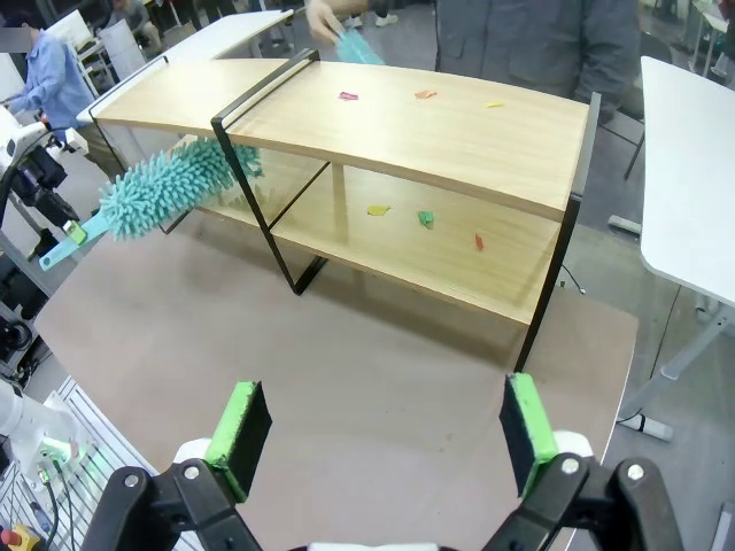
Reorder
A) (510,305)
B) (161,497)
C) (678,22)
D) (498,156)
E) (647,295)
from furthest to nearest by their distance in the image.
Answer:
(678,22) > (647,295) > (510,305) > (498,156) > (161,497)

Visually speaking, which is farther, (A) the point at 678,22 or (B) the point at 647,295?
(A) the point at 678,22

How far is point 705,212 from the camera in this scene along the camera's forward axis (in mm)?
707

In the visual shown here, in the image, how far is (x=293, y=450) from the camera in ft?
1.85

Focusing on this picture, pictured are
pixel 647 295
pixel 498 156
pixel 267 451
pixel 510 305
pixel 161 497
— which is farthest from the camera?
pixel 647 295

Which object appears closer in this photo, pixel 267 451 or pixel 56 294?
pixel 267 451

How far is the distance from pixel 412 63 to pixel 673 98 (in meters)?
2.23

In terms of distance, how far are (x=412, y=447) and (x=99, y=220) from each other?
0.59 metres

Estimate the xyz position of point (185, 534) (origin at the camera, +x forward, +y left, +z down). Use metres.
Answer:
(0.613, 0.339, 0.465)

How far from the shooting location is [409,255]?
538mm

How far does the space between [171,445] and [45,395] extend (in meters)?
1.88

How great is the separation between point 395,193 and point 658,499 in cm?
58.2

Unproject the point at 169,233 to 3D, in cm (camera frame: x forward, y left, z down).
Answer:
(89.5, 47.0, -11.7)

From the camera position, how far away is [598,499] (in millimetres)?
74

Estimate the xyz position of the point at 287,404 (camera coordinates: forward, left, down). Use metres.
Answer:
(0.610, 0.124, 0.187)

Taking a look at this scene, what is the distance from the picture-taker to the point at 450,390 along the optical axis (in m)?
0.58

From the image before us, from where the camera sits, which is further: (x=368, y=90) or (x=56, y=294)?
(x=56, y=294)

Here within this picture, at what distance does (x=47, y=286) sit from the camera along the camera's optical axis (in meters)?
2.17

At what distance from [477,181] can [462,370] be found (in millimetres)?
339

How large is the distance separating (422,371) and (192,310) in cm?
44.9

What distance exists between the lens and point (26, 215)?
222.7 cm

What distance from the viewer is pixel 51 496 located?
0.62 m

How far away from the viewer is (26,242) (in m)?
2.50
